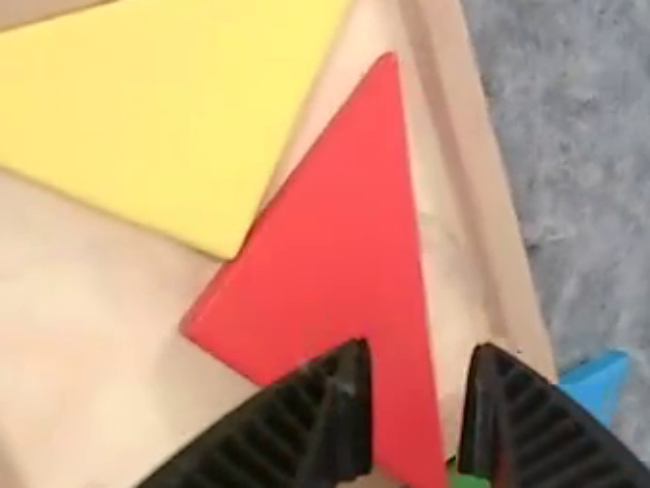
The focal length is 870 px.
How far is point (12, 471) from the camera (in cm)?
15.5
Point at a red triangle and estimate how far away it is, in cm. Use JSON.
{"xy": [320, 291], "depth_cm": 18.0}
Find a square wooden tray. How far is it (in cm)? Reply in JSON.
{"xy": [464, 116], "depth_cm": 19.4}
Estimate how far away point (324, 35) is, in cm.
17.2
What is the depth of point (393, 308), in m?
0.190
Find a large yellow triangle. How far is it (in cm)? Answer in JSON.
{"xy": [139, 87], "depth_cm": 15.5}
